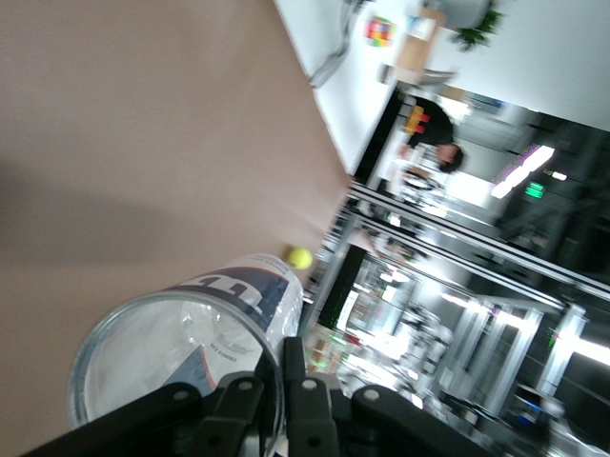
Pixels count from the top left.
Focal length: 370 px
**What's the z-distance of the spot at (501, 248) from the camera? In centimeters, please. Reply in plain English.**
It's roughly 131.6 cm from the lens.

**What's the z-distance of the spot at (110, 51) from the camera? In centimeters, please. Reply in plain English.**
It's roughly 34.2 cm from the lens.

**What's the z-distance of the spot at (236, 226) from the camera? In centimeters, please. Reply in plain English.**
It's roughly 72.5 cm from the lens.

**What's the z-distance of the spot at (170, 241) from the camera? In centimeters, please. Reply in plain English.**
It's roughly 54.7 cm from the lens.

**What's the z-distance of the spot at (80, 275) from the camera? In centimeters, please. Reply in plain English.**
It's roughly 41.9 cm from the lens.

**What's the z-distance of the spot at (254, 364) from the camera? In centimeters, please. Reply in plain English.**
It's roughly 20.0 cm from the lens.

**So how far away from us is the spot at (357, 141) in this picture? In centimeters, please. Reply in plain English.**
Roughly 134.0 cm from the viewpoint.

